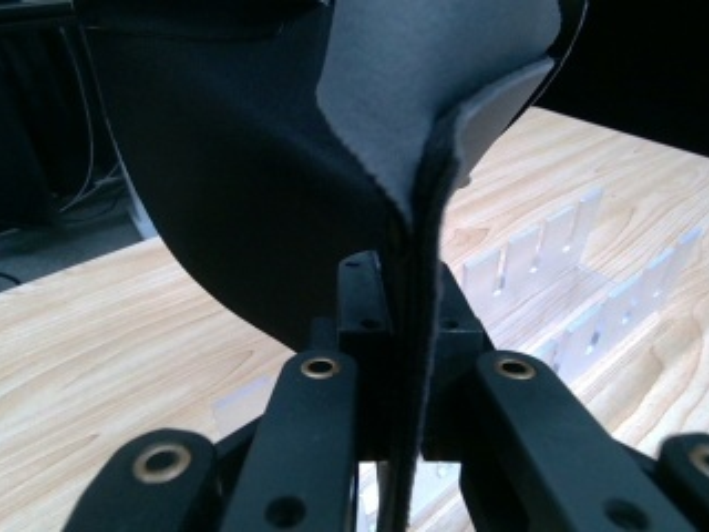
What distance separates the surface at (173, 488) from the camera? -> Around 2.1 in
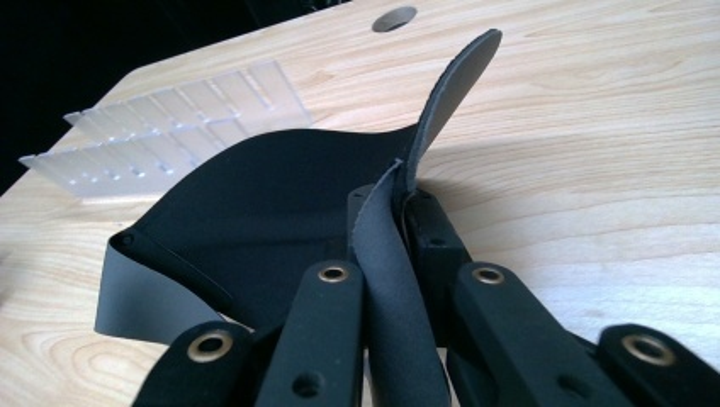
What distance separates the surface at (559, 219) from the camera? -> Around 7.1 in
